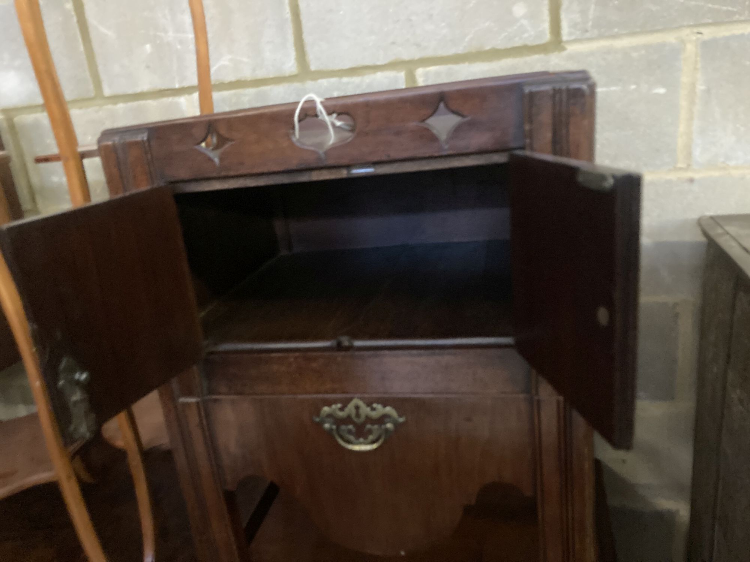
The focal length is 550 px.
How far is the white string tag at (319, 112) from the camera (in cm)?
64.7
